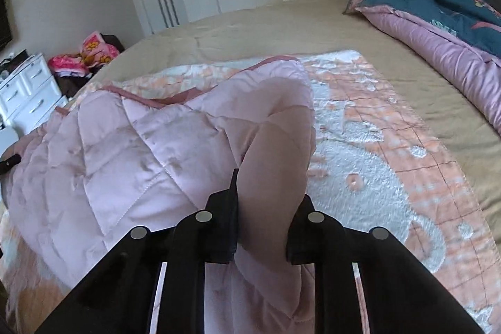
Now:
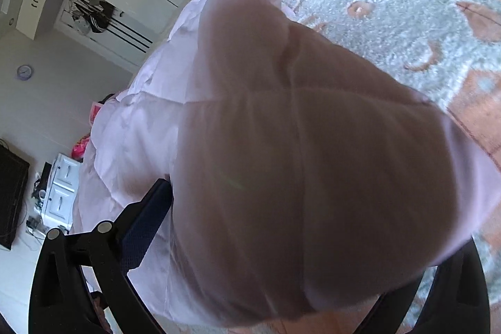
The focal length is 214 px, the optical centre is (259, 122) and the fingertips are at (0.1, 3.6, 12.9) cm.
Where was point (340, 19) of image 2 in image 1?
[339, 180]
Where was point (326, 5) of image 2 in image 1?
[337, 159]
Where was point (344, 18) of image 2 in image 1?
[341, 182]
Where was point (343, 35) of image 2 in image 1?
[333, 195]
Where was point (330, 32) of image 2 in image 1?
[326, 185]
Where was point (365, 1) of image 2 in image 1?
[362, 179]
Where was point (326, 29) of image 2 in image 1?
[325, 180]
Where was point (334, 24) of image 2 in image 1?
[332, 181]
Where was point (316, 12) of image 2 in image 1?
[328, 158]
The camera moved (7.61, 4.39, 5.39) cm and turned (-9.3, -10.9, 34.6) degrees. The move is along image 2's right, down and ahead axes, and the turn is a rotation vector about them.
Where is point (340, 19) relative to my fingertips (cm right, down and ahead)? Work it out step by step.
In image 1: (339, 180)
Lens distortion: too large to triangulate
Depth ≈ 15.6 cm
Right of the camera ≈ 6.8 cm
Down from the camera ≈ -8.7 cm
Offset = (right, down, depth) − fingertips = (6.8, -8.7, 15.6) − (0.1, 3.6, 12.9) = (6.7, -12.3, 2.7) cm
Between the fingers? no
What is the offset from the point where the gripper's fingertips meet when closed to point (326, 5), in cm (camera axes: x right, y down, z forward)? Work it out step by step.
In image 1: (337, 159)
Lens distortion: noticeable, but triangulation still works here
With the camera's turn undone = (337, 159) rotated by (9.3, 10.9, -34.6) degrees = (383, 59)
Disparity in x = 383 − 326 = 57 px
Pixels from centre = 383 − 259 = 124 px
Depth = (focal length × move right − pixels from centre × move ahead) ÷ disparity = (214 × 7.61 − 124 × 5.39) ÷ 57 = (1628.54 − 668.36) ÷ 57 = 960.18 ÷ 57 = 16.8 cm
Right of the camera ≈ 6.2 cm
Down from the camera ≈ -10.7 cm
Offset = (right, down, depth) − fingertips = (6.2, -10.7, 16.8) − (0.1, 3.6, 12.9) = (6.1, -14.3, 3.9) cm
Between the fingers? no
